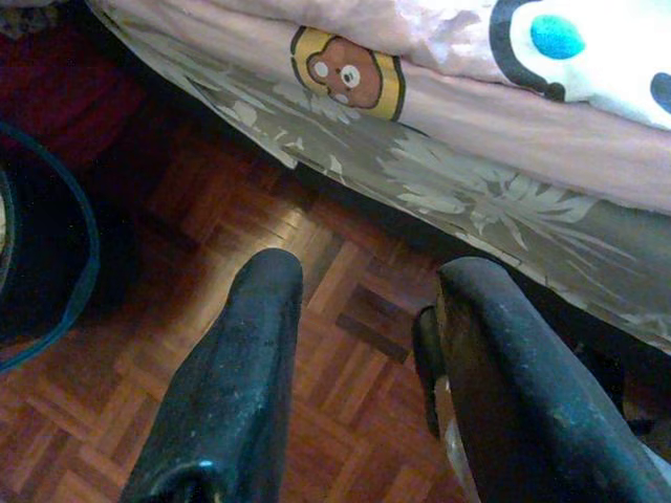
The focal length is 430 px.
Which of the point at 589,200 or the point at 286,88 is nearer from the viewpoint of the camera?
the point at 589,200

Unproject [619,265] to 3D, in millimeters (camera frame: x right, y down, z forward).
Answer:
(203, 10, 303)

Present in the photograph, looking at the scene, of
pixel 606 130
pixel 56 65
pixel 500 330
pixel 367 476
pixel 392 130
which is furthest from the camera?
pixel 367 476

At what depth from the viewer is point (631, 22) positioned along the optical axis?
0.221 metres

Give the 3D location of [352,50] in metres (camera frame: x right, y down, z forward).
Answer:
(0.011, -0.125, 0.266)

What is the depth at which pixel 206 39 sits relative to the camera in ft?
1.069

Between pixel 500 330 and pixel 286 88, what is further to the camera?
pixel 286 88

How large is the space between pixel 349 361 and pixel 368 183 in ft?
1.126

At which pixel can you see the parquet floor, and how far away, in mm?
[323, 362], 681 mm

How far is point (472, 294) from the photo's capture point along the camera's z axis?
0.080m

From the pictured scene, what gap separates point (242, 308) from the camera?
7.0 cm

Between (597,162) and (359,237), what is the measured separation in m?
0.470

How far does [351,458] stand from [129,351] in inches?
15.82

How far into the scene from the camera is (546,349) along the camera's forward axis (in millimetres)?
63

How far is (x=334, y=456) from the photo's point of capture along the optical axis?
66.3 centimetres

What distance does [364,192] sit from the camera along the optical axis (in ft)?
1.509

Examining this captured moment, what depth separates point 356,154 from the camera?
0.398 m

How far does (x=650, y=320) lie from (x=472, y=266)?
1.186ft
